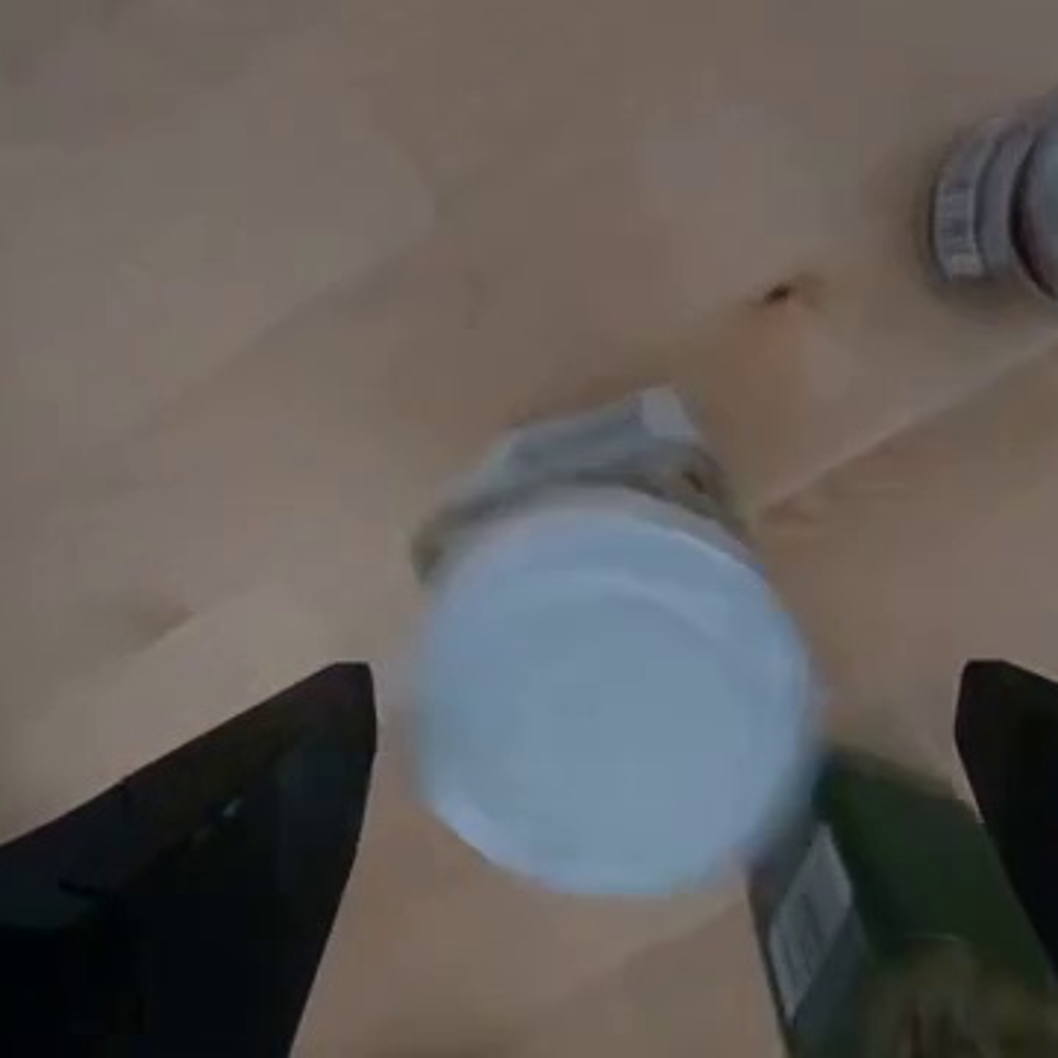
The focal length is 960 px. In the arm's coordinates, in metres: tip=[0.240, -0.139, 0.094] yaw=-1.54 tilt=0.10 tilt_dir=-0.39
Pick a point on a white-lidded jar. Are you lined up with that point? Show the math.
White-lidded jar: at (606, 683)
Spot straight below the gripper: (670, 704)
Error right in the image ≈ -0.008 m
Error up in the image ≈ 0.005 m
Image right, in the arm's axes = (cos(yaw), sin(yaw)) = (cos(-1.54), sin(-1.54)) = (0.031, -1.000)
Image up, in the arm's axes = (-sin(yaw), cos(yaw)) = (1.000, 0.031)
Move = error right · image right + error up · image up = -0.008 · (0.031, -1.000) + 0.005 · (1.000, 0.031) = (0.005, 0.008) m
Target = tip + move = (0.240, -0.139) + (0.005, 0.008) = (0.245, -0.131) m
Distance to move = √(0.005² + 0.008²) = 0.009 m
Lined up (within 0.02 m)? 0.009 < 0.02, so yes
